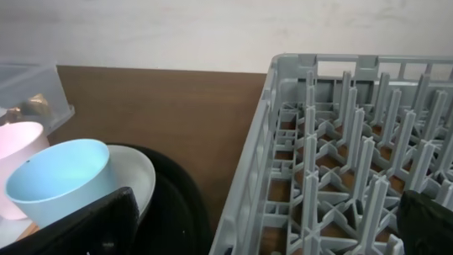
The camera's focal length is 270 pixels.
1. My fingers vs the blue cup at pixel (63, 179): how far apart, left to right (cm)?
Should be 20.2 centimetres left.
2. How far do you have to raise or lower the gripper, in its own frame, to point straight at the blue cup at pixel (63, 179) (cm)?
Shift 11.0 centimetres down.
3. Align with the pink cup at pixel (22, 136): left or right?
Looks like left.
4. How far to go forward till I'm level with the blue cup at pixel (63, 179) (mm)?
Still 139 millimetres.
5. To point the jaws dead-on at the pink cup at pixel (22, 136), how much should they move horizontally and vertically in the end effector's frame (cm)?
Move 26.1 centimetres left and 8.1 centimetres down.
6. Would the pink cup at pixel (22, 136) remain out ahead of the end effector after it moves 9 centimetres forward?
Yep
